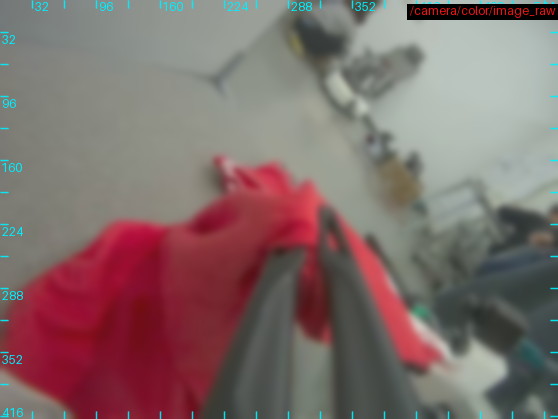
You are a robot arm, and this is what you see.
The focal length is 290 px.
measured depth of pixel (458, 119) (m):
2.72
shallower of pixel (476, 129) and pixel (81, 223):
pixel (81, 223)
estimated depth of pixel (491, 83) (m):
2.54
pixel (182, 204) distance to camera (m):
0.30
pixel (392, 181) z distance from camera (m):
2.66
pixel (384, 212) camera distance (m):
2.38
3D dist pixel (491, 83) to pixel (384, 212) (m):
1.72
